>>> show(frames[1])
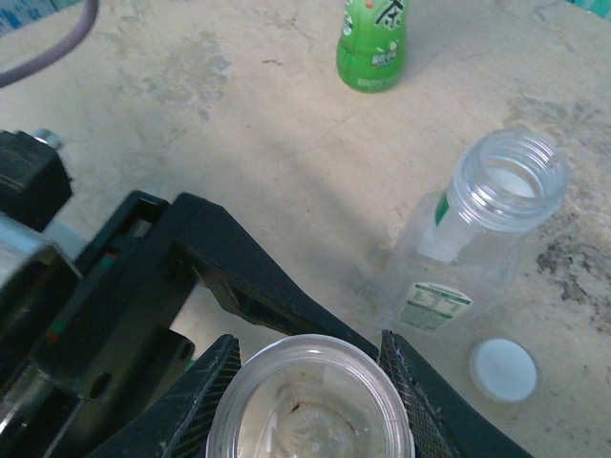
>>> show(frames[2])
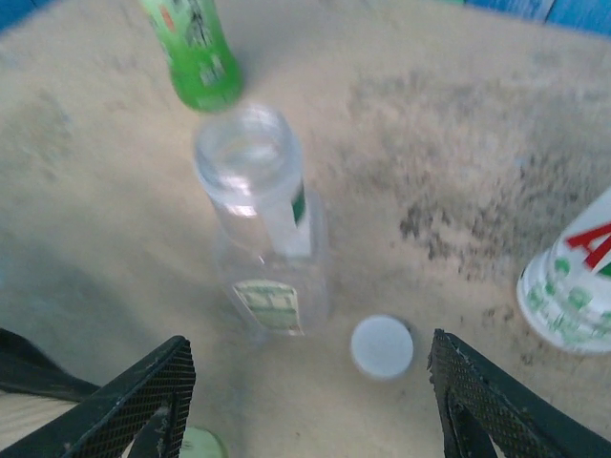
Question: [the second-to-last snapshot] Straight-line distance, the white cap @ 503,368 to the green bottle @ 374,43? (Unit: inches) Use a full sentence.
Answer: Measured in 3D, the distance from the white cap @ 503,368 to the green bottle @ 374,43 is 11.1 inches.

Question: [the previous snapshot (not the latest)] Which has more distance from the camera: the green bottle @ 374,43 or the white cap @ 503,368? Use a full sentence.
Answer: Out of the white cap @ 503,368 and the green bottle @ 374,43, the one further from the camera is the green bottle.

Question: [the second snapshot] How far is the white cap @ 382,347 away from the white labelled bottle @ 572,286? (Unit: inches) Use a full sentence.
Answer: The straight-line distance between the white cap @ 382,347 and the white labelled bottle @ 572,286 is 4.4 inches.

